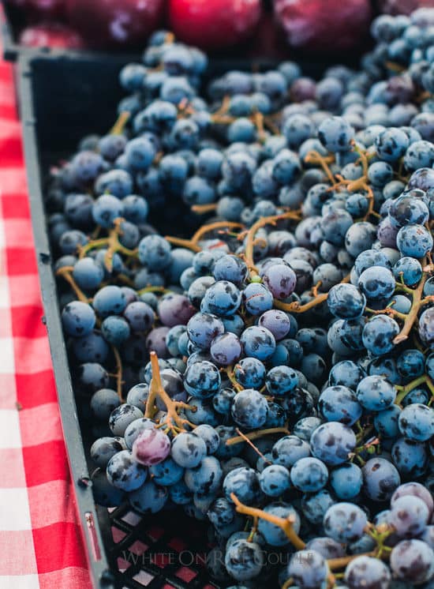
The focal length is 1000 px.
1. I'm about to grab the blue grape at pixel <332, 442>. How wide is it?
around 16 millimetres
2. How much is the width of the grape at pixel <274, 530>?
around 16 millimetres
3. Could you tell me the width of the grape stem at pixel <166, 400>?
around 16 millimetres
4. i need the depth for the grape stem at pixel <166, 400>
around 382 millimetres
